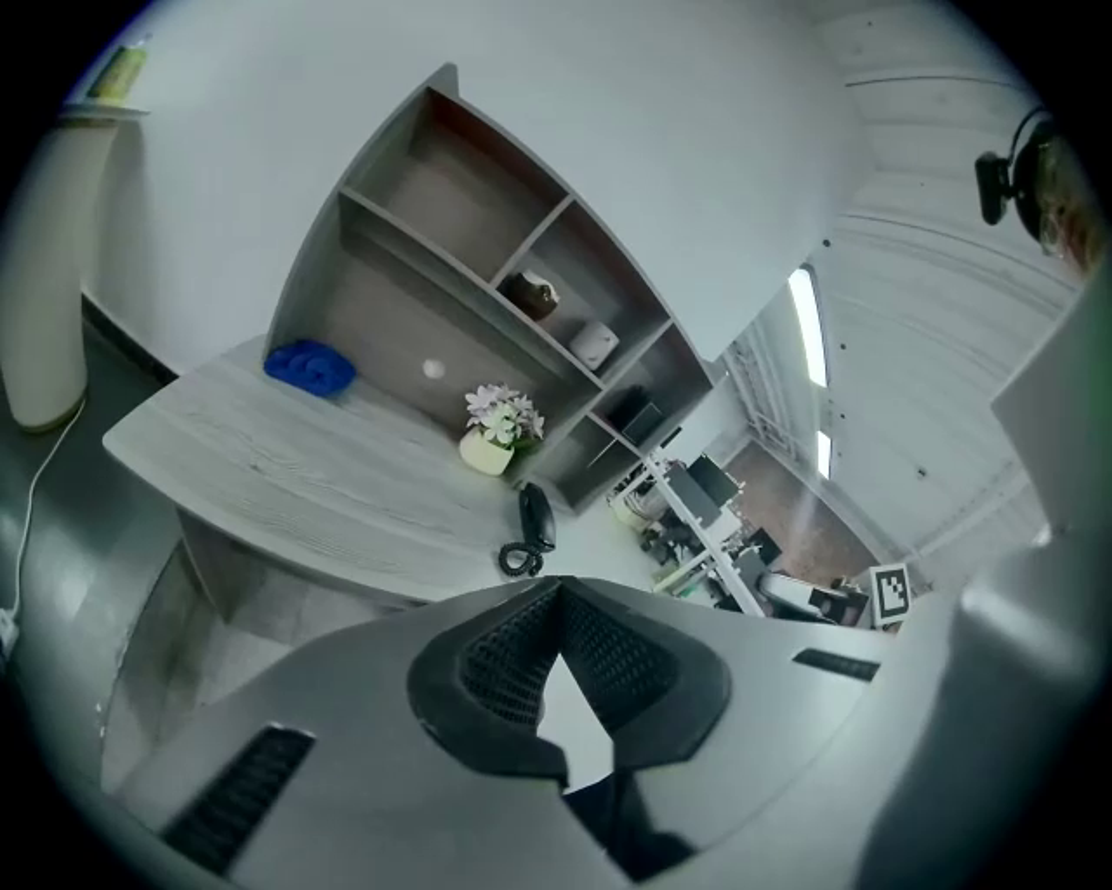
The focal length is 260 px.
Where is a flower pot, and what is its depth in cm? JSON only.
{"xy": [483, 456], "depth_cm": 60.1}
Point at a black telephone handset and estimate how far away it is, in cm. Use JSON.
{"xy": [539, 527], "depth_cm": 53.1}
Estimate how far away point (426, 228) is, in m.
0.40
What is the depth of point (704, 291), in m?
0.63
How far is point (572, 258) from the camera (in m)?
0.50
